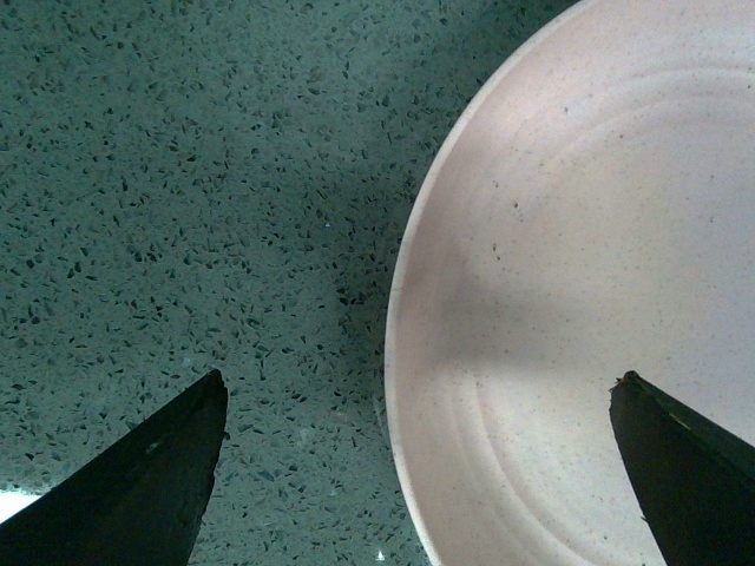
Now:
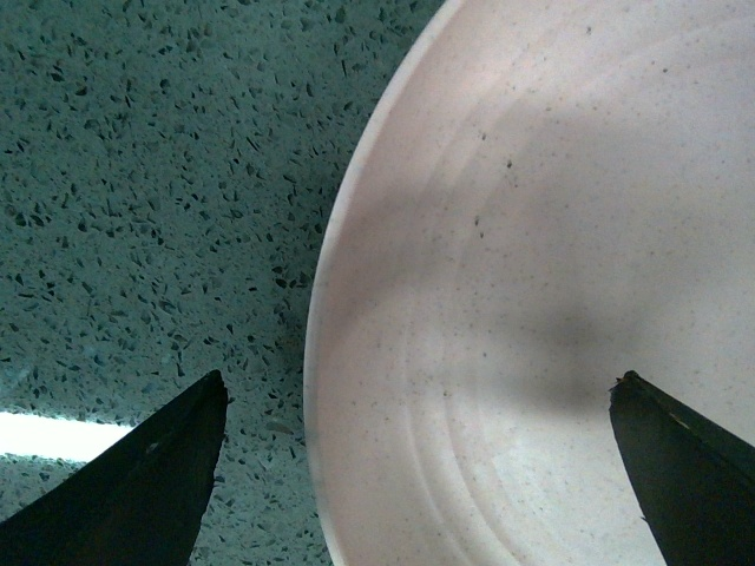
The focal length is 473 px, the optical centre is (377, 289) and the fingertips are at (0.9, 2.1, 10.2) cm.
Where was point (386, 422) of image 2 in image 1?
[434, 406]
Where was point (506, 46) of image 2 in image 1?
[510, 122]
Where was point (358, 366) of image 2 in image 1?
[414, 359]
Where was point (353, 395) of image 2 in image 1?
[411, 382]
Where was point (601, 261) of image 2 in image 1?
[588, 275]
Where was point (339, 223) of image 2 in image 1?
[406, 255]
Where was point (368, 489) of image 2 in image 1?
[426, 460]
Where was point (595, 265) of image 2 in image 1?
[584, 278]
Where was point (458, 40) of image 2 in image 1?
[480, 120]
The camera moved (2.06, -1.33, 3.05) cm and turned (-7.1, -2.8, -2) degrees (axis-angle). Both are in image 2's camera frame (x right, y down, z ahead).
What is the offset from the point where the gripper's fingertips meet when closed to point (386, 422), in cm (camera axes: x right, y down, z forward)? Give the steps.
In image 1: (434, 406)
Lens distortion: small
Without the rotation = (434, 406) rotated by (7.1, 2.8, 2) degrees = (453, 348)
Parallax in y = 348 - 422 = -74 px
Pixels from centre = 348 - 289 = 59 px
Depth = (focal length * move down - pixels from centre * move ahead) / parallax = (473 * (-1.33) - 59 * 3.05) / (-74) = (-629.09 - 179.95) / (-74) = -809.04 / (-74) = 10.9 cm
Right of the camera = (x - centre x) * depth / focal length = (386 - 377) * 10.9 / 473 = 0.2 cm
Down from the camera = (y - centre y) * depth / focal length = (422 - 289) * 10.9 / 473 = 3.1 cm
Offset = (right, down, depth) - fingertips = (0.2, 3.1, 10.9) - (0.9, 2.1, 10.2) = (-0.7, 1.0, 0.7) cm
If I closed now, would that point be between the fingertips? maybe
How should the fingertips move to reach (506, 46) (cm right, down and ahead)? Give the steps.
In image 1: (510, 122)
Lens distortion: small
Without the rotation = (510, 122) rotated by (7.1, 2.8, 2) degrees = (551, 55)
Parallax in x = 551 - 506 = 45 px
Pixels from centre = 551 - 377 = 174 px
Depth = (focal length * move right - pixels from centre * move ahead) / parallax = (473 * 2.06 - 174 * 3.05) / 45 = (974.38 - 530.7) / 45 = 443.68 / 45 = 9.9 cm
Right of the camera = (x - centre x) * depth / focal length = (506 - 377) * 9.9 / 473 = 2.7 cm
Down from the camera = (y - centre y) * depth / focal length = (46 - 289) * 9.9 / 473 = -5.1 cm
Offset = (right, down, depth) - fingertips = (2.7, -5.1, 9.9) - (0.9, 2.1, 10.2) = (1.8, -7.2, -0.3) cm
If I closed now, would that point be between the fingertips? no
